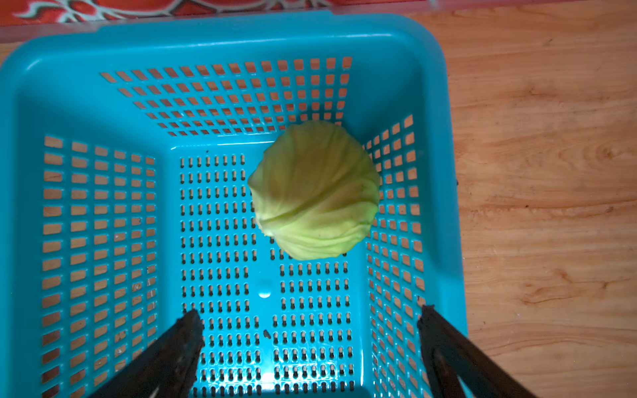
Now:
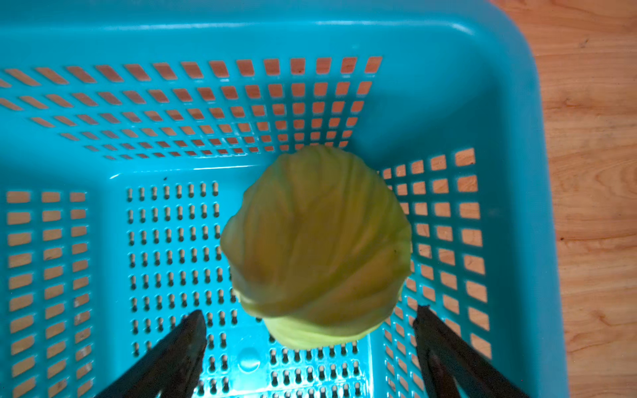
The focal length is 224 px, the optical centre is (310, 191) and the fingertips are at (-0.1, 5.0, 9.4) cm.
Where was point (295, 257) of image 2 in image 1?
[295, 184]
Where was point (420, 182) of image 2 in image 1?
[386, 145]
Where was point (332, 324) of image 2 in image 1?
[317, 227]
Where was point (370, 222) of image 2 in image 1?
[344, 164]
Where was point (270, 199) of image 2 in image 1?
[281, 150]
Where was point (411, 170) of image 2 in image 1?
[382, 138]
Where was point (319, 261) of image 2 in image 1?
[310, 186]
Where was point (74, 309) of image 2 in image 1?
[146, 237]
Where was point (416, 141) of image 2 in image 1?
[382, 115]
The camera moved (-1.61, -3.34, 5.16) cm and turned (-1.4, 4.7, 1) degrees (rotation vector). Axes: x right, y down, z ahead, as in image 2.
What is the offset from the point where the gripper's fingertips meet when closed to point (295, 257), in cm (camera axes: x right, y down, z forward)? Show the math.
Match in image 1: (295, 184)
Lens distortion: small
With the camera's turn undone = (295, 184) rotated by (1.4, -4.7, -1) degrees = (276, 179)
Disparity in y = 179 - 257 = -78 px
Pixels from centre = 179 - 191 = -12 px
Depth = (focal length * move down - pixels from centre * move ahead) / disparity = (224 * (-3.34) - (-12) * 5.16) / (-78) = (-748.16 - (-61.92)) / (-78) = -686.24 / (-78) = 8.8 cm
Right of the camera: about -0.6 cm
Down from the camera: about 2.4 cm
From the fingertips = (right, down, depth) - fingertips = (-0.6, 2.4, 8.8) - (-0.1, 5.0, 9.4) = (-0.5, -2.6, -0.6) cm
Between the fingers? no
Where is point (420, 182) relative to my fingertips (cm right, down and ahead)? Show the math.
Match in image 1: (386, 145)
Lens distortion: small
With the camera's turn undone = (386, 145) rotated by (1.4, -4.7, -1) degrees = (366, 139)
Disparity in x = 366 - 420 = -54 px
Pixels from centre = 366 - 310 = 56 px
Depth = (focal length * move right - pixels from centre * move ahead) / disparity = (224 * (-1.61) - 56 * 5.16) / (-54) = (-360.64 - 288.96) / (-54) = -649.6 / (-54) = 12.0 cm
Right of the camera = (x - centre x) * depth / focal length = (420 - 310) * 12.0 / 224 = 5.9 cm
Down from the camera = (y - centre y) * depth / focal length = (182 - 191) * 12.0 / 224 = -0.5 cm
From the fingertips = (right, down, depth) - fingertips = (5.9, -0.5, 12.0) - (-0.1, 5.0, 9.4) = (6.0, -5.5, 2.6) cm
Between the fingers? no
